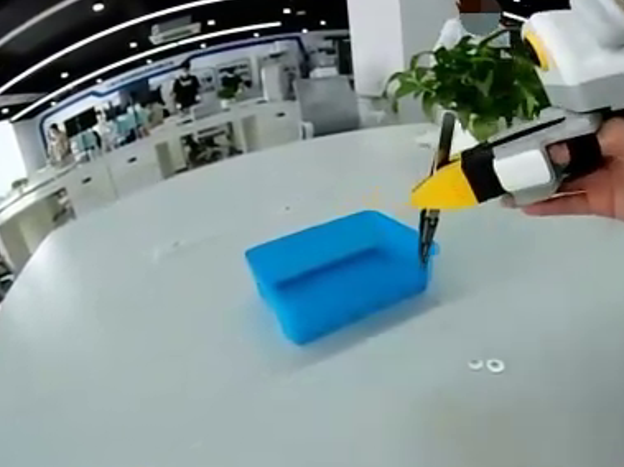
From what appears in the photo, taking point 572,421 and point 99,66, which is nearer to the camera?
point 572,421

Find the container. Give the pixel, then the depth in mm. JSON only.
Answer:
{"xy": [333, 273], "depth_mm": 403}

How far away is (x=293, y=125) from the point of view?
101.44 inches

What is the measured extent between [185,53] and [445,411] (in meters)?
5.760

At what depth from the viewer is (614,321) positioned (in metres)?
0.258

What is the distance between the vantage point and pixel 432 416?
0.714ft

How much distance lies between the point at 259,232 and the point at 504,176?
414 millimetres

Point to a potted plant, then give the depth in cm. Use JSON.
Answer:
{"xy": [468, 83], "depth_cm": 61.2}

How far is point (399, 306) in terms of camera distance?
337 mm

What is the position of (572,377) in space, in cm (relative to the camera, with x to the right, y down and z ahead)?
(22.2, 11.1, 21.5)

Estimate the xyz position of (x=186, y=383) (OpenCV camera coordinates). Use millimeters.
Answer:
(-120, 134, 287)

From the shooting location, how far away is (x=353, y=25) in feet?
9.946

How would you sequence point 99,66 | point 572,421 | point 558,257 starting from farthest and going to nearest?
point 99,66 > point 558,257 > point 572,421

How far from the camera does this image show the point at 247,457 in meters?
0.211

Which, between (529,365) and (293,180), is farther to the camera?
(293,180)

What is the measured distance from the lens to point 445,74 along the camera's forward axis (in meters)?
0.645

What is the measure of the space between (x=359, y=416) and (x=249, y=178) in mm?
683

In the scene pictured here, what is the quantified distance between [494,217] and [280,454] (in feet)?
1.493

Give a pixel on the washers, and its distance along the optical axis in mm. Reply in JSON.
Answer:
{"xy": [486, 364], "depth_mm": 251}

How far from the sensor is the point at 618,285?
0.306 meters
